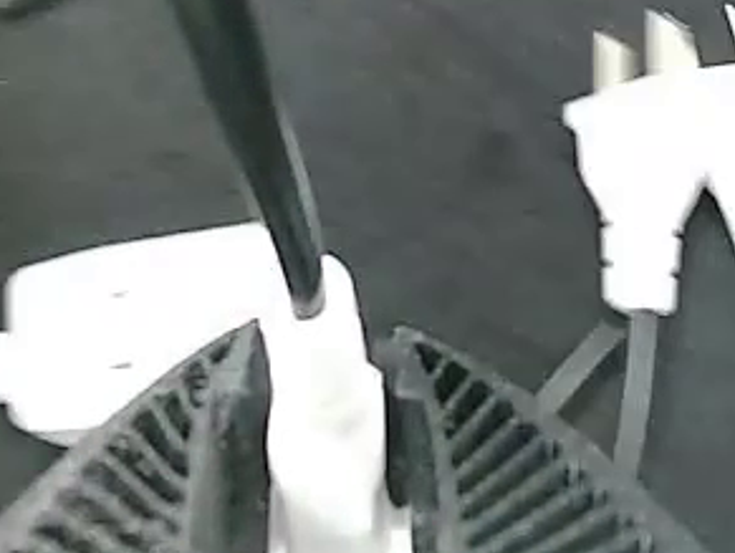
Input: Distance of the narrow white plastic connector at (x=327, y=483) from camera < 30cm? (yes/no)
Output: yes
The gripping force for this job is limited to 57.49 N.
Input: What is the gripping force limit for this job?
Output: The gripping force limit is 57.49 N.
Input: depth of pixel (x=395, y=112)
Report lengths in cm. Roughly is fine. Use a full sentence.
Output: The camera's distance to pixel (x=395, y=112) comes out to 22cm.
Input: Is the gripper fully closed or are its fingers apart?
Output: Partly open, fingers apart
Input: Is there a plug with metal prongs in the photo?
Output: Yes, a white plug with metal prongs is on the right side.
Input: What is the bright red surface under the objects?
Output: The surface is dark grey, not red
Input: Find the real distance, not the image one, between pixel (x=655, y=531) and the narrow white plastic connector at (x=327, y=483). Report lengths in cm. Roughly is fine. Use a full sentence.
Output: The estimated distance from the narrow white plastic connector at (x=327, y=483) to pixel (x=655, y=531) is 4cm.
